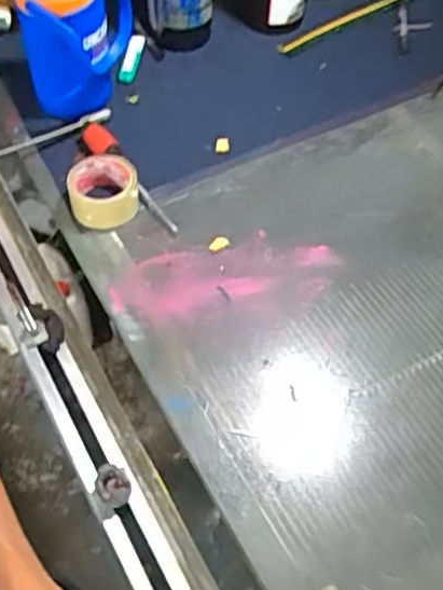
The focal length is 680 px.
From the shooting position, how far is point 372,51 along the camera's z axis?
1222mm

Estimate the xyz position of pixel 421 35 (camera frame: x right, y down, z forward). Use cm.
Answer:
(33.2, -42.9, 121.9)

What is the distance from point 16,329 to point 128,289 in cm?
15.3

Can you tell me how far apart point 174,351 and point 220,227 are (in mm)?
194

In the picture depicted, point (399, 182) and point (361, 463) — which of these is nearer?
point (361, 463)

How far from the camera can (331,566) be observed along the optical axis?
0.678 meters

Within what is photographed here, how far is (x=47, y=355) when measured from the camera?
78.2 centimetres

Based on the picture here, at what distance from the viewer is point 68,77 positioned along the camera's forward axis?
3.327ft

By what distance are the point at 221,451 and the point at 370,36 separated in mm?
804

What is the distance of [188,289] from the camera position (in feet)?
2.880

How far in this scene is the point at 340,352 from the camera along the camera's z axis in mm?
830

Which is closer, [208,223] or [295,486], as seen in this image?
[295,486]

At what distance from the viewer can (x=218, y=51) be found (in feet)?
3.966

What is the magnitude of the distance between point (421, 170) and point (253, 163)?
0.779 ft

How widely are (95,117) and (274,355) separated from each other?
1.540 feet

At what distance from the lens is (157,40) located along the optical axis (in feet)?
3.833

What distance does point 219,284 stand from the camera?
881 millimetres

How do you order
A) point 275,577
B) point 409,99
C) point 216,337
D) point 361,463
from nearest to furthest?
1. point 275,577
2. point 361,463
3. point 216,337
4. point 409,99

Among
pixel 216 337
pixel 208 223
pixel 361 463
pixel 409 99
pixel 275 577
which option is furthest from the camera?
pixel 409 99

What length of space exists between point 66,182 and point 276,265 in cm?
31.1

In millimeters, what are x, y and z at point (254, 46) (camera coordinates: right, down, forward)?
(53, -409, 1191)

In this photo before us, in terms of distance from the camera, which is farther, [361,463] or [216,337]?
[216,337]

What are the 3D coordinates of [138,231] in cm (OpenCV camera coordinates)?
(-11.2, -8.4, 91.8)
